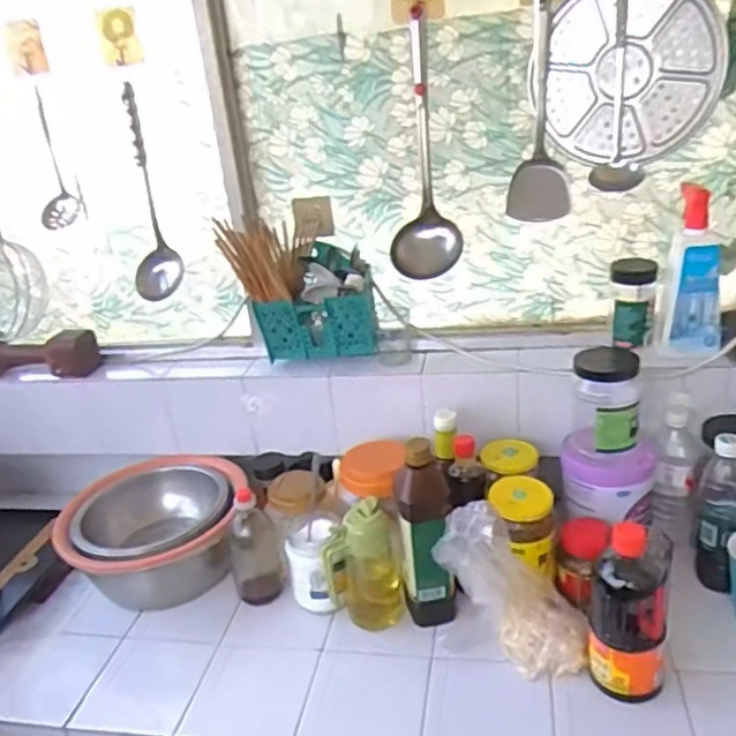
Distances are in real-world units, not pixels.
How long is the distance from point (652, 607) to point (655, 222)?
553mm

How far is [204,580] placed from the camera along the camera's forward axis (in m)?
1.049

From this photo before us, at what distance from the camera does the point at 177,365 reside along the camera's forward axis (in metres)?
1.158

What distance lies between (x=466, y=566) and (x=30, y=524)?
2.611 feet

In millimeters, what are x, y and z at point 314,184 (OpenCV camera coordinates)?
(-85, -290, 1063)

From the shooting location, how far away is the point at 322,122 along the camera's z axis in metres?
1.021

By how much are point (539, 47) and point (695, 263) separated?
14.49 inches

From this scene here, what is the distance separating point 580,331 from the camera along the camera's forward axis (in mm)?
1087

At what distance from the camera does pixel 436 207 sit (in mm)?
1036

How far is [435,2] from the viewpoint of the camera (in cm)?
93.1

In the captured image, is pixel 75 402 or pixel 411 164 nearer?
pixel 411 164

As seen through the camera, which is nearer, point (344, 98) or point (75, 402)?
point (344, 98)

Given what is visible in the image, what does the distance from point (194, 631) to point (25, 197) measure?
0.755 metres

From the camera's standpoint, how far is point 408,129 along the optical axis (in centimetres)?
100.7

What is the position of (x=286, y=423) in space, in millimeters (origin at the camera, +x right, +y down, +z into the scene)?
(-137, 94, 1134)

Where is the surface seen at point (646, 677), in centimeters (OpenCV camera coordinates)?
(32.0, 35.6, 77.5)

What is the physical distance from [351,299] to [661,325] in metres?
0.465

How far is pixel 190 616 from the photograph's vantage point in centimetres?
100.5

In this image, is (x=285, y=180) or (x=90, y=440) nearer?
(x=285, y=180)

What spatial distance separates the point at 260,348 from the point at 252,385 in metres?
0.064

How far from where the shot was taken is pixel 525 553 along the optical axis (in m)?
0.892
